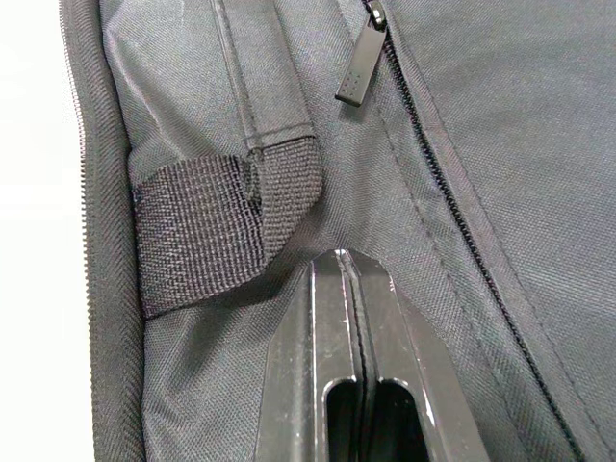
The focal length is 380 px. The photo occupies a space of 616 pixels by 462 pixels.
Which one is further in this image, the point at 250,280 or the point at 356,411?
the point at 250,280

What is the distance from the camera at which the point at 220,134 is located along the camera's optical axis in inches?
4.18

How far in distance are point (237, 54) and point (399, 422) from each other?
106mm

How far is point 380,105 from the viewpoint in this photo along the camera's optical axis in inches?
4.41

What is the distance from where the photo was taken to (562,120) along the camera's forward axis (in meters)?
0.11

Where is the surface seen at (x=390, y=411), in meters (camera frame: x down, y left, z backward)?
(0.029, -0.013, -0.060)

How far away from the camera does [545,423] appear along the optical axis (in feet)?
0.26

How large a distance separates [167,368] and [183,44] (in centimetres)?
9.7

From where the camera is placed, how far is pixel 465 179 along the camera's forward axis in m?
0.10

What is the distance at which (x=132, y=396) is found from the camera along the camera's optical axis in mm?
87

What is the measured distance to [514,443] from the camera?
77 mm

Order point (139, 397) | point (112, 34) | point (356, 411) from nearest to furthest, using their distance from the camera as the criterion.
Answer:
point (356, 411) < point (139, 397) < point (112, 34)

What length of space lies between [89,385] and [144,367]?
1.4 centimetres

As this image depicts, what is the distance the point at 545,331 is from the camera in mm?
85

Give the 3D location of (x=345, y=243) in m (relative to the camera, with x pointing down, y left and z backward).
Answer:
(0.004, -0.010, -0.099)

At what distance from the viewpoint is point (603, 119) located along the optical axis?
0.12m

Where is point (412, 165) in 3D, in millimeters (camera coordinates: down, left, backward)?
(-18, -30, -106)

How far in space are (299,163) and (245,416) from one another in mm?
63

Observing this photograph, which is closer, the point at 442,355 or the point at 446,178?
the point at 442,355

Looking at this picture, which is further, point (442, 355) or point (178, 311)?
point (178, 311)

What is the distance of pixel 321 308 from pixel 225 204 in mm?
44

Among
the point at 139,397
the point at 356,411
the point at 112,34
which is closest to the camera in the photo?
the point at 356,411

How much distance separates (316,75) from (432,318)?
0.08 meters
